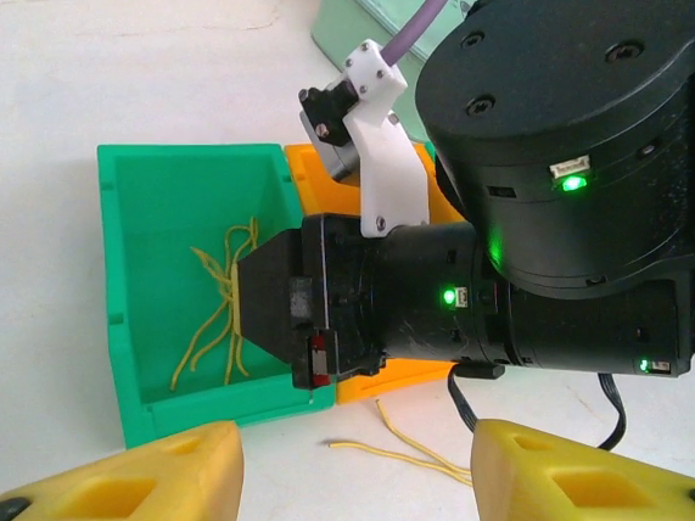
which one closer to camera, the spot at pixel 281,185 or the spot at pixel 502,28? -> The spot at pixel 502,28
What is the distance between the camera and the spot at pixel 503,336, in m? A rough figure will do. -> 0.16 metres
Give me the depth of the spot at pixel 628,278. Answer in m. A rough figure will do. -> 0.11 metres
Say the depth of the spot at pixel 431,286. Answer in m. A rough figure will do. -> 0.17 metres
Give me the direct distance from the spot at pixel 503,336 to the spot at pixel 281,185. Answer in m. A rough figure will do. -> 0.20 metres
How much more distant than the spot at pixel 497,179 is the spot at pixel 138,196, in m? A rough figure will do. -> 0.23 metres
